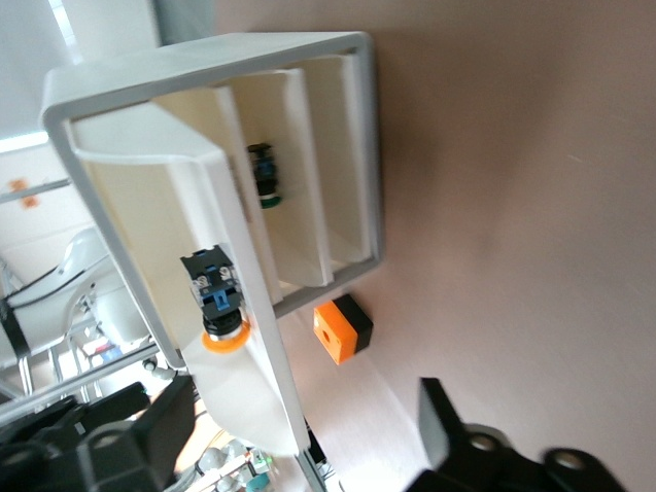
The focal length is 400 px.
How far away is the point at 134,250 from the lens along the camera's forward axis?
1.205 feet

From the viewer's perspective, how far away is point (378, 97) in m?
0.420

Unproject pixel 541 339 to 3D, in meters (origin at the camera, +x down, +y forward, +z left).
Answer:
(0.082, 0.348, -0.188)

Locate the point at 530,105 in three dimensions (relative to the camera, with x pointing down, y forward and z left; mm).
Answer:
(-100, 280, -144)

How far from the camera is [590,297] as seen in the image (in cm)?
29.3

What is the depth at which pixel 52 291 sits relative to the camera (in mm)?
626

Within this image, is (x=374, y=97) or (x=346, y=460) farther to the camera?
(x=346, y=460)

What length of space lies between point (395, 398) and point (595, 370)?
397 millimetres

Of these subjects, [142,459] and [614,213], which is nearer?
[142,459]

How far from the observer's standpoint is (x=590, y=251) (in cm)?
28.1

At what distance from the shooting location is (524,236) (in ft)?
1.067

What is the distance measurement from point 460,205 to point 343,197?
0.161 metres

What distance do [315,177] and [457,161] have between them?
14.5cm

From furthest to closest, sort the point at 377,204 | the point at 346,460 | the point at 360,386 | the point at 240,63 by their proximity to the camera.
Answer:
the point at 346,460, the point at 360,386, the point at 377,204, the point at 240,63

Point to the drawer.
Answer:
(265, 364)

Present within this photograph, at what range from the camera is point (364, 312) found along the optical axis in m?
0.646

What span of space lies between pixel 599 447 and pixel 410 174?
0.301m

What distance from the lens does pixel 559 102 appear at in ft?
0.861
